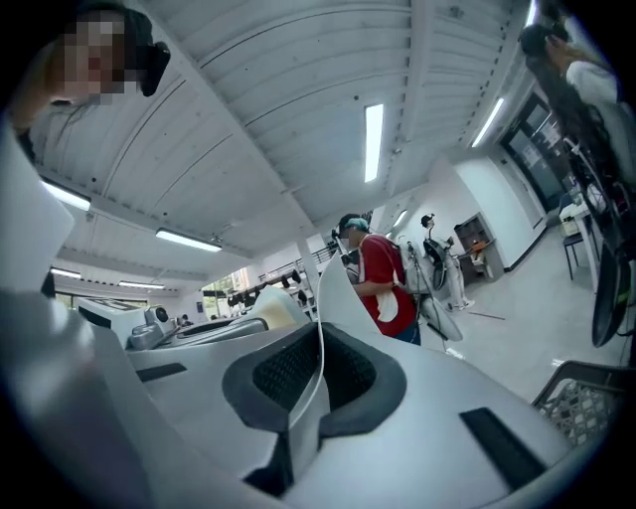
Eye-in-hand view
- What distance is point (x=345, y=239) from the camera at? Reply in plain English.
- Around 3.8 feet.
- How far is point (x=430, y=139) from me, looking through this camera? Reply in plain English.
- Its depth is about 7.0 feet.
- I want to know how far point (x=303, y=287) is from the camera. Reply in plain English.
- Maybe 9.9 feet.
- I'm wondering how far point (x=345, y=239) is from point (x=303, y=287). Reply in plain English.
- They're about 7.0 feet apart.
- is point (x=244, y=246) further away than 8.7 feet from cam
- Yes.
